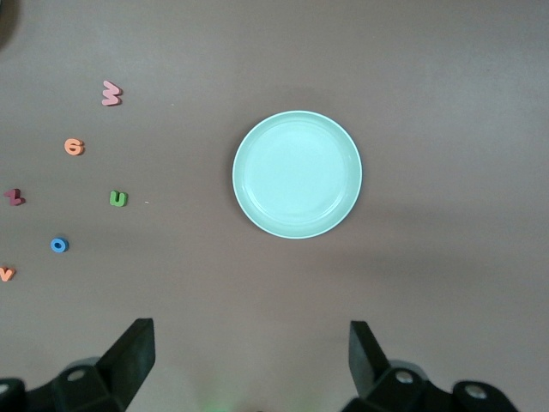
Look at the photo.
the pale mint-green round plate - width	19.7 centimetres
